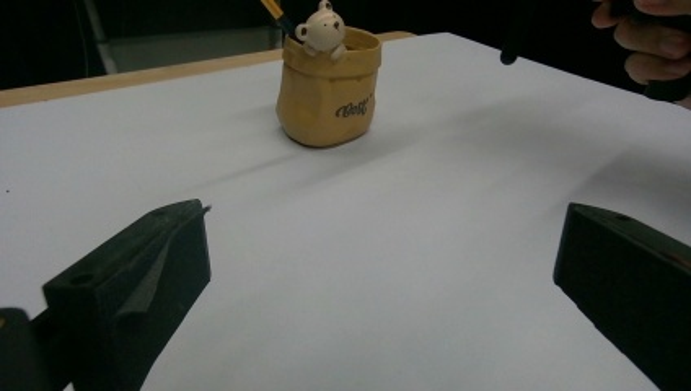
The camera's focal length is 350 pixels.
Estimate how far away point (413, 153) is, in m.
0.300
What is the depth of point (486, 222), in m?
0.239
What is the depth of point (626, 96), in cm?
45.4
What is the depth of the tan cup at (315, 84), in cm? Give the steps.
Actual span: about 7.4 cm
Opposite edges: (282, 81), (374, 92)
Span in pixels = sqrt((374 - 282)^2 + (92 - 81)^2) = 93 px
Distance = focal length * actual span / span in pixels = 350 * 7.4 / 93 = 27.8 cm
